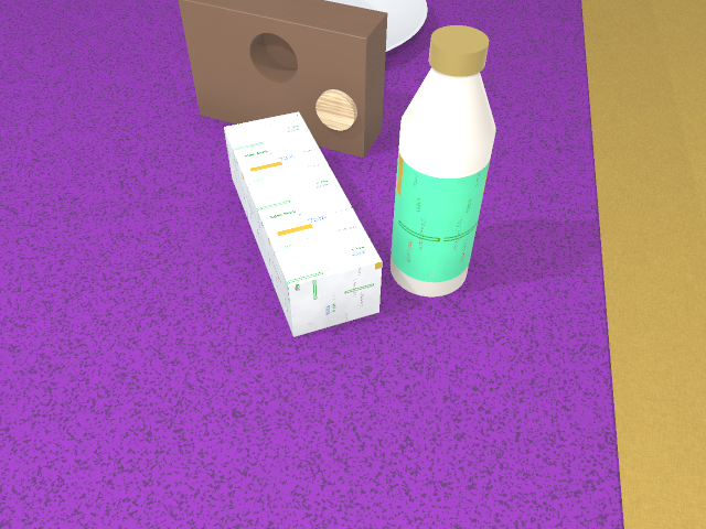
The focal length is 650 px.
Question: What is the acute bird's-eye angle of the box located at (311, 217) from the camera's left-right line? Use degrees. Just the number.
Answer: 69

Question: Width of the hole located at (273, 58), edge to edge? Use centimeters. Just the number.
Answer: 4

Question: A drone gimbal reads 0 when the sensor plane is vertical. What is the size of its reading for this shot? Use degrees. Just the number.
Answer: 47

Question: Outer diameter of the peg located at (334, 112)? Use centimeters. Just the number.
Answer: 3

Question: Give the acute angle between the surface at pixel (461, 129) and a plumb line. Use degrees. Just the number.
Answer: 23

